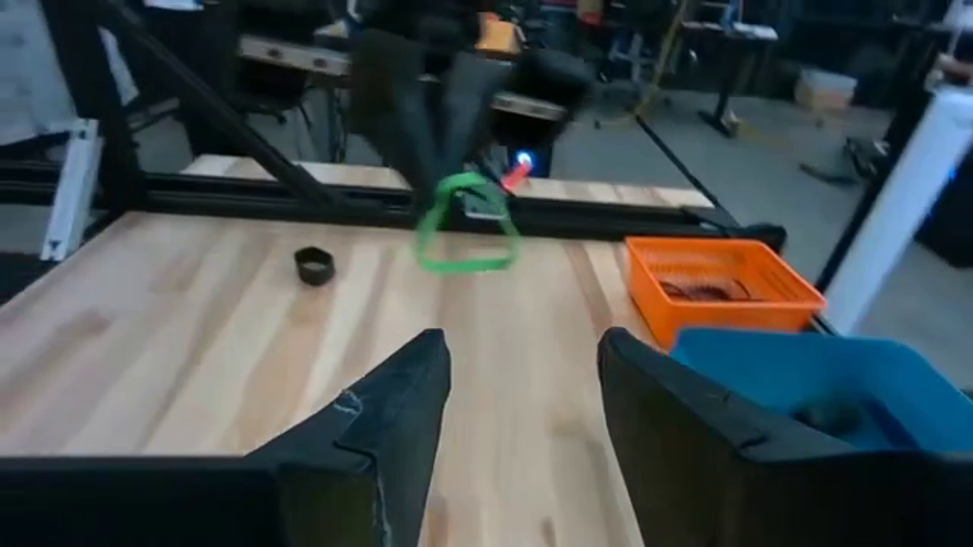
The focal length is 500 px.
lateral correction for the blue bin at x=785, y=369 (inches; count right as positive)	+9
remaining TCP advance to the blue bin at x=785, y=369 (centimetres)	23
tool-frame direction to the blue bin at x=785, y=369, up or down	down
